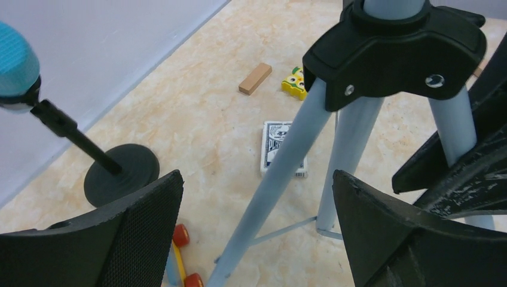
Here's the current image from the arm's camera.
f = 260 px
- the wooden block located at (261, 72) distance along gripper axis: 33.6 centimetres.
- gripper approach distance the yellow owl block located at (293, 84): 29.0 centimetres.
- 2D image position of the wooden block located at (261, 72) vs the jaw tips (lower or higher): Higher.
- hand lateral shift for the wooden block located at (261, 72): Right by 0.7 centimetres.
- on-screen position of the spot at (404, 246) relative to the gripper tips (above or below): Below.
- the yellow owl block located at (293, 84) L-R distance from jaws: Right by 6.2 centimetres.
